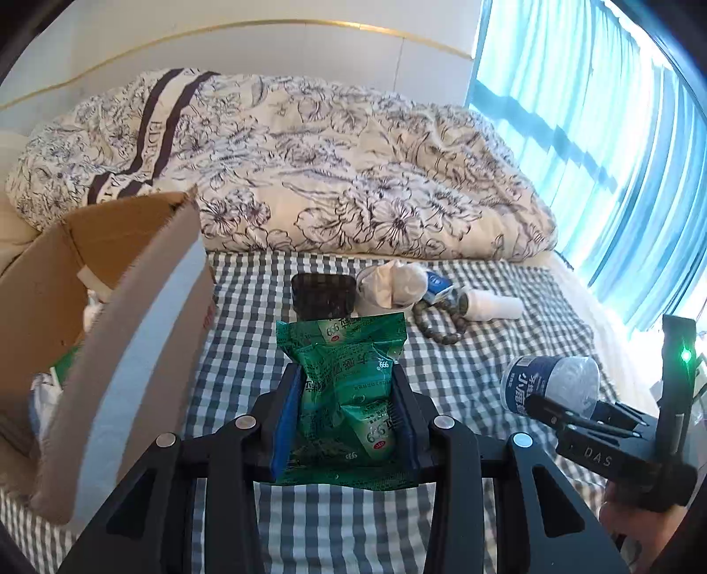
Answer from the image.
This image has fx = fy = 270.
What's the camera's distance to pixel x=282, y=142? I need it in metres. About 0.510 m.
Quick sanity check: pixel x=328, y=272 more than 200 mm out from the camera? Yes.
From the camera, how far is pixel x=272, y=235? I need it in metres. About 0.382 m.
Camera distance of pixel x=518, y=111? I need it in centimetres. About 92.0 cm.
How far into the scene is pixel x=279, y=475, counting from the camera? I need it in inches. About 2.7 in.
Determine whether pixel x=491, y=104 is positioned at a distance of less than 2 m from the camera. Yes.
